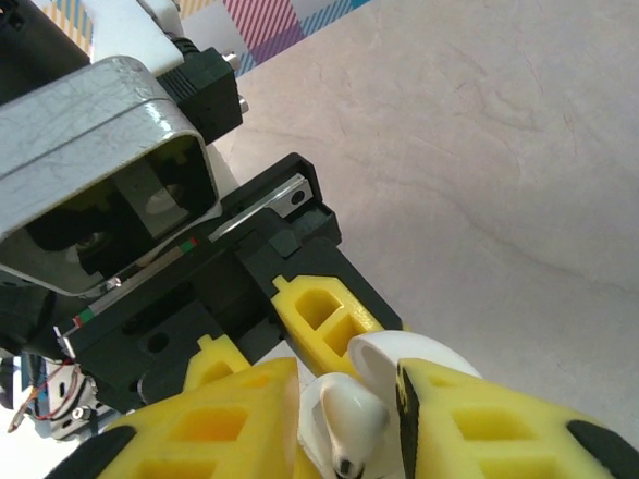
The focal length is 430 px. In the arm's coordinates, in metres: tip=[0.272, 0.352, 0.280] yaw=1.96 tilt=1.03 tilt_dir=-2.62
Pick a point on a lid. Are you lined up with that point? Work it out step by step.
Lid: at (408, 354)
Where the gripper would land if lowered straight down: (352, 382)
Offset right in the picture ≈ 0.013 m
Offset up in the picture ≈ 0.005 m
Picture right, in the arm's axes = (cos(yaw), sin(yaw)) = (cos(1.96), sin(1.96)) = (-0.379, 0.925)
Picture up, in the arm's axes = (-sin(yaw), cos(yaw)) = (-0.925, -0.379)
Move = offset right × picture right + offset up × picture up = 0.013 × (-0.379, 0.925) + 0.005 × (-0.925, -0.379) = (-0.010, 0.010) m
Goal = tip + move = (0.272, 0.352) + (-0.010, 0.010) = (0.262, 0.362) m
Distance to move = √((-0.010)² + 0.010²) = 0.014 m
Lined up (within 0.02 m)? 0.014 < 0.02, so yes
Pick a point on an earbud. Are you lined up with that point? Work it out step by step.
Earbud: at (354, 419)
Where the gripper would land if lowered straight down: (352, 382)
Offset right in the picture ≈ 0.000 m
Offset up in the picture ≈ -0.008 m
Picture right, in the arm's axes = (cos(yaw), sin(yaw)) = (cos(1.96), sin(1.96)) = (-0.379, 0.925)
Picture up, in the arm's axes = (-sin(yaw), cos(yaw)) = (-0.925, -0.379)
Move = offset right × picture right + offset up × picture up = 0.000 × (-0.379, 0.925) + (-0.008) × (-0.925, -0.379) = (0.007, 0.003) m
Goal = tip + move = (0.272, 0.352) + (0.007, 0.003) = (0.279, 0.355) m
Distance to move = √(0.007² + 0.003²) = 0.008 m
Lined up (within 0.02 m)? 0.008 < 0.02, so yes
